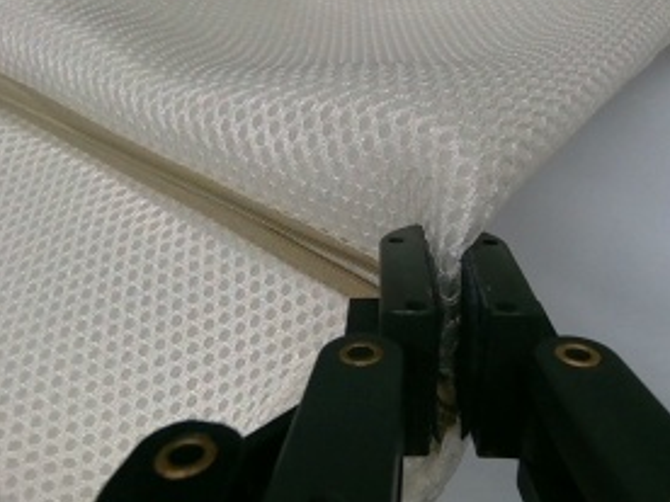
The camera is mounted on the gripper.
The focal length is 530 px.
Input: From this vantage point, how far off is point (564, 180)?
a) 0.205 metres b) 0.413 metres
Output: a
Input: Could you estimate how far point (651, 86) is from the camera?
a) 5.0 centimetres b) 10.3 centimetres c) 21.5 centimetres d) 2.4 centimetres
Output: c
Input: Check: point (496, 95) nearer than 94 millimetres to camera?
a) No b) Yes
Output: a
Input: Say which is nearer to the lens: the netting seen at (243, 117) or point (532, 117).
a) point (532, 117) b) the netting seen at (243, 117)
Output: a
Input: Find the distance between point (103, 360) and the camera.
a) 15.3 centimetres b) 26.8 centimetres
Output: a
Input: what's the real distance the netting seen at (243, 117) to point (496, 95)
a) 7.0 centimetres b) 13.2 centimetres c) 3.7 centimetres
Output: a
